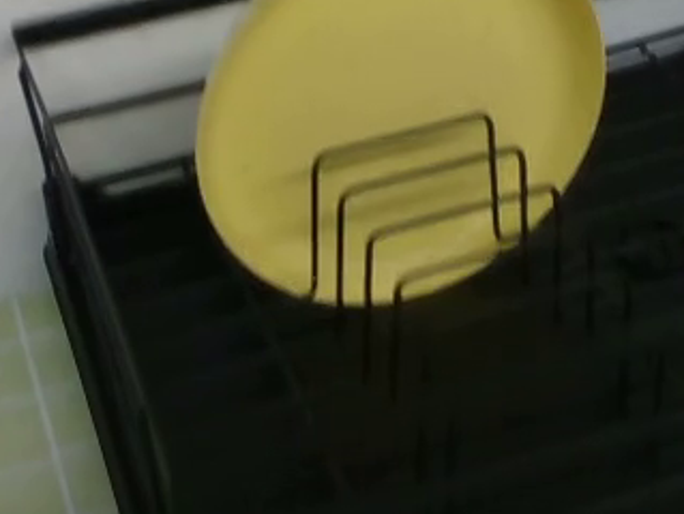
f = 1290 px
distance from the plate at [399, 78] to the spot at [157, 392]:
18.3 cm.
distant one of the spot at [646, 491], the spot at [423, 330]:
The spot at [423, 330].
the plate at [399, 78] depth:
59.9 cm.
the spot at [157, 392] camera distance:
59.6 cm.
